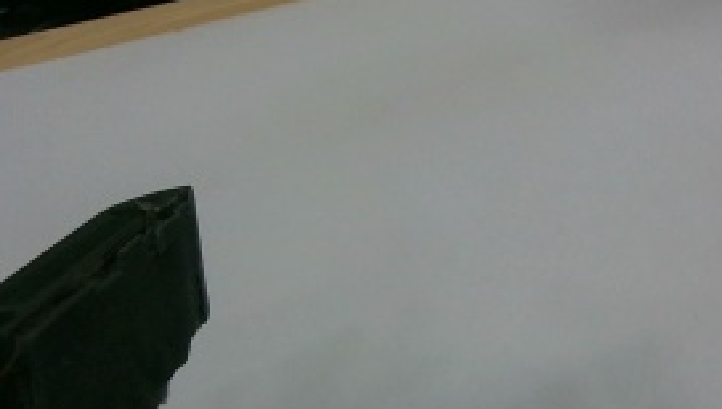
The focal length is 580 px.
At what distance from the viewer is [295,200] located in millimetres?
251

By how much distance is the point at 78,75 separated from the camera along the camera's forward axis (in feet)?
1.142

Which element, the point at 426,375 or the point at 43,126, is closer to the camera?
the point at 426,375

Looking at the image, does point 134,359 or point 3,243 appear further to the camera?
point 3,243

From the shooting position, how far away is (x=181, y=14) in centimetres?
44.2

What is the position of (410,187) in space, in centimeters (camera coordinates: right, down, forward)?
(2.2, -0.8, 25.1)

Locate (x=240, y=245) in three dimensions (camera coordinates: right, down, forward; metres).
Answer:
(-0.047, 0.016, 0.235)

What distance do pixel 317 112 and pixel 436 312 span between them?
0.138 m

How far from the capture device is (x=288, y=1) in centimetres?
44.5

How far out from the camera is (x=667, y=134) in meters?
0.260

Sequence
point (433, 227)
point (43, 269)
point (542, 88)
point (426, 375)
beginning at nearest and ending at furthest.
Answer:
point (43, 269) < point (426, 375) < point (433, 227) < point (542, 88)

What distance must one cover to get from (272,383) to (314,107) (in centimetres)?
15.6

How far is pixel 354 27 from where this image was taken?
1.202 feet

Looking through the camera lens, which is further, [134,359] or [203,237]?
[203,237]

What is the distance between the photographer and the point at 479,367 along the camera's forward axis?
7.23 inches

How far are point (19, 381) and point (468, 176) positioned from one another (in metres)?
0.210

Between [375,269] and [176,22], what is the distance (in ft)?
0.972

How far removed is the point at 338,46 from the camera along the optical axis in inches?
13.79

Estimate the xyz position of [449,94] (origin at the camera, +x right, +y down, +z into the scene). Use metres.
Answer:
(0.047, -0.058, 0.302)

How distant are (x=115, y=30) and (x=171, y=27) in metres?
0.041

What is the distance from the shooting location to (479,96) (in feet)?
0.972

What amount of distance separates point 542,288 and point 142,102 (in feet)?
0.758

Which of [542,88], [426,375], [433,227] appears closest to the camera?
[426,375]
